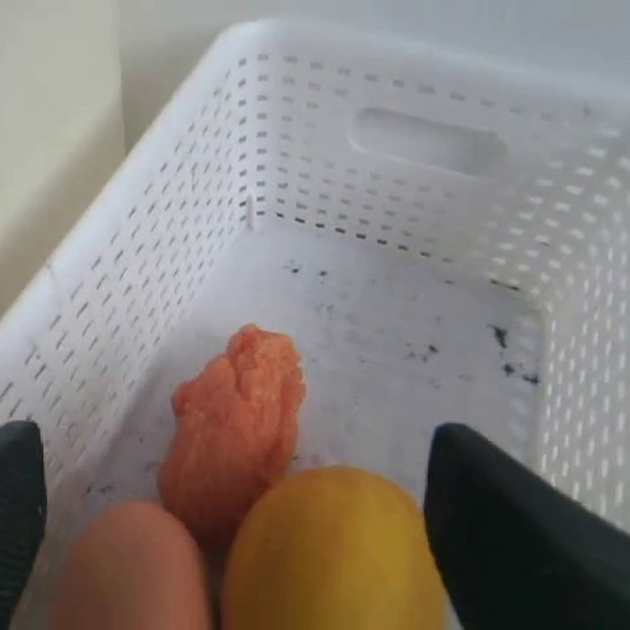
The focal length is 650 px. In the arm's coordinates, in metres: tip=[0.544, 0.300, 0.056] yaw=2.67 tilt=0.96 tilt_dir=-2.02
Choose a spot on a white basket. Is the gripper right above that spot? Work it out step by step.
White basket: pixel (146, 302)
Where the gripper would land: (240, 533)
Error right in the picture ~ -0.029 m
Error up in the picture ~ 0.070 m
Picture right, in the arm's axes = (cos(yaw), sin(yaw)) = (cos(2.67), sin(2.67)) = (-0.891, 0.454)
Picture up, in the arm's axes = (-sin(yaw), cos(yaw)) = (-0.454, -0.891)
Move = error right * picture right + error up * picture up = -0.029 * (-0.891, 0.454) + 0.070 * (-0.454, -0.891) = (-0.006, -0.076) m
Target = tip + move = (0.544, 0.300) + (-0.006, -0.076) = (0.538, 0.224) m
Distance to move = sqrt((-0.006)**2 + (-0.076)**2) = 0.076 m
Lined up (within 0.02 m)? 0.076 >= 0.02, so no
